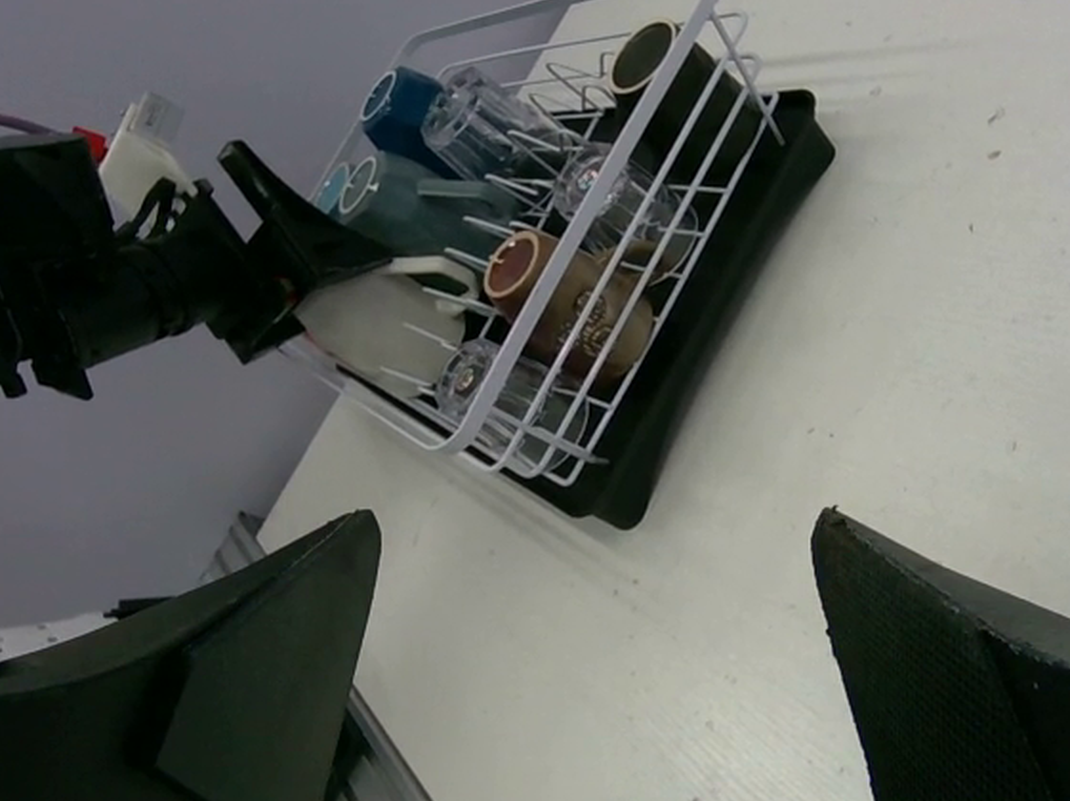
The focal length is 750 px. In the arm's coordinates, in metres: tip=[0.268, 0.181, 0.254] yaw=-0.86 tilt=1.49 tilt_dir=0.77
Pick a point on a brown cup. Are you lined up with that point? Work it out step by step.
Brown cup: at (517, 262)
Spot straight below the gripper: (968, 709)
Gap right in the picture ≈ -0.125 m
Gap up in the picture ≈ 0.218 m
Picture right, in the arm's axes = (cos(yaw), sin(yaw)) = (cos(-0.86), sin(-0.86)) = (0.652, -0.758)
Picture up, in the arm's axes = (-sin(yaw), cos(yaw)) = (0.758, 0.652)
Move = gap right × picture right + gap up × picture up = -0.125 × (0.652, -0.758) + 0.218 × (0.758, 0.652) = (0.084, 0.237) m
Goal = tip + move = (0.268, 0.181) + (0.084, 0.237) = (0.352, 0.418) m
Length of the move = √(0.084² + 0.237²) = 0.251 m
Lined up (within 0.02 m)? 0.251 ≥ 0.02, so no
